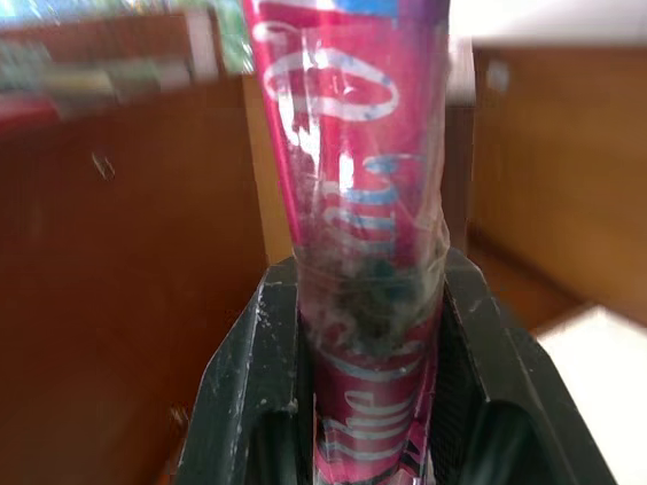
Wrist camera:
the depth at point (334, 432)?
7.0 centimeters.

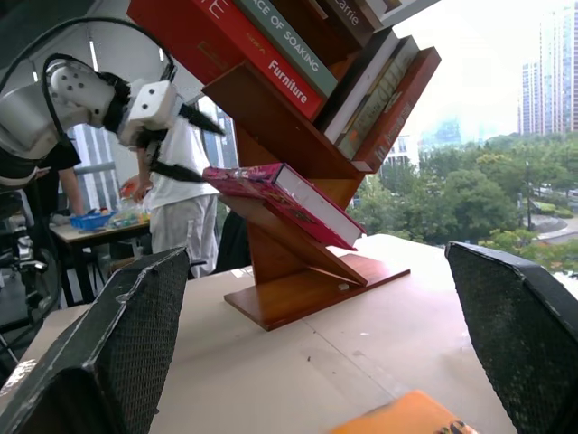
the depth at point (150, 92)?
39.4 centimeters.

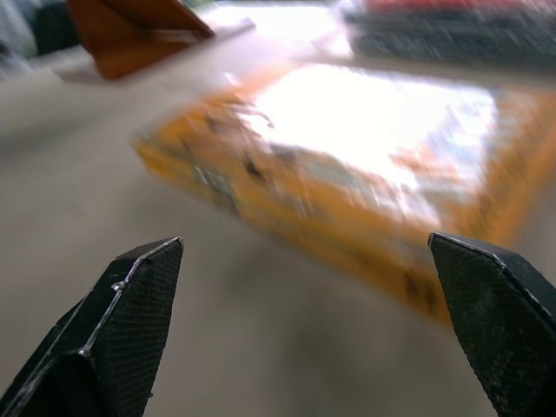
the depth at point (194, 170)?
17.7 centimeters.

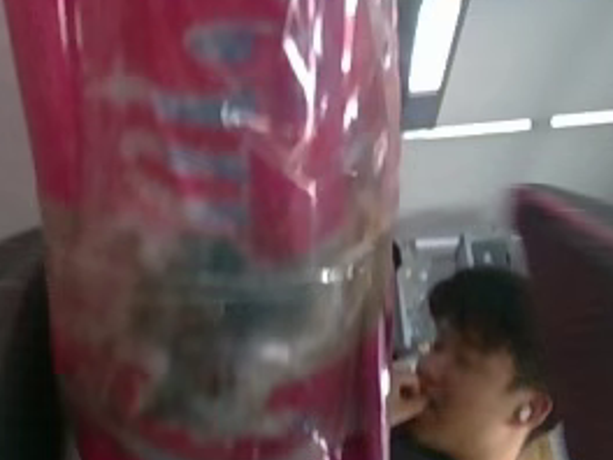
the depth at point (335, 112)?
6.5 centimeters.

